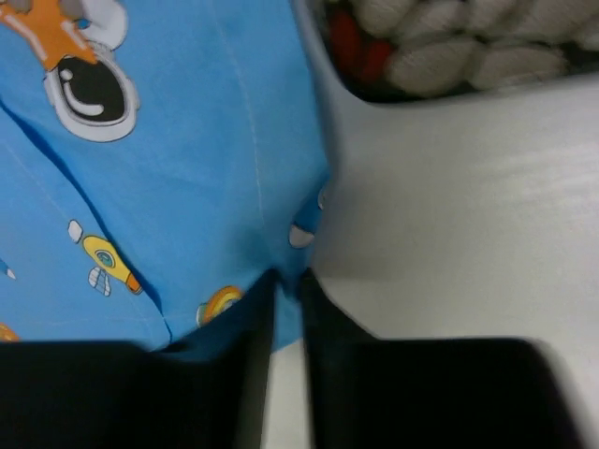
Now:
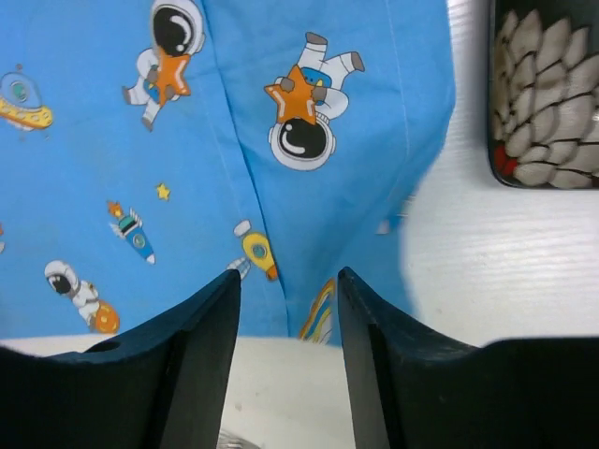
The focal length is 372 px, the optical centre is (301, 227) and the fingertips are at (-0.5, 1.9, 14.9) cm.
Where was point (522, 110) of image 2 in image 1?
out of view
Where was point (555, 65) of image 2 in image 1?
out of view
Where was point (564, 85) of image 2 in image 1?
out of view
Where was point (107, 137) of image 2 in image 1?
out of view
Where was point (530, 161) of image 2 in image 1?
[425, 36]
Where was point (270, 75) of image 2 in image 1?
out of view
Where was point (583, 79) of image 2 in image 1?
out of view
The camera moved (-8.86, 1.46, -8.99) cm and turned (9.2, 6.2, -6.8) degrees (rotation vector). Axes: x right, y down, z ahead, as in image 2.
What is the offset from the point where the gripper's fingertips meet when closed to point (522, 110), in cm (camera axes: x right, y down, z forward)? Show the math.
Same point in image 1: out of view, so can't triangulate
Estimated depth ≈ 16.5 cm
Right of the camera ≈ 10.0 cm
Down from the camera ≈ -5.2 cm
From the fingertips = (right, down, depth) − fingertips = (10.0, -5.2, 16.5) − (-0.5, 1.9, 14.9) = (10.5, -7.1, 1.6) cm
Between the fingers? no
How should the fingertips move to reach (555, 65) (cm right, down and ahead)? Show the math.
Same point in image 1: out of view, so can't triangulate
Estimated depth ≈ 16.2 cm
Right of the camera ≈ 11.3 cm
Down from the camera ≈ -7.2 cm
From the fingertips = (right, down, depth) − fingertips = (11.3, -7.2, 16.2) − (-0.5, 1.9, 14.9) = (11.8, -9.1, 1.3) cm
Between the fingers? no
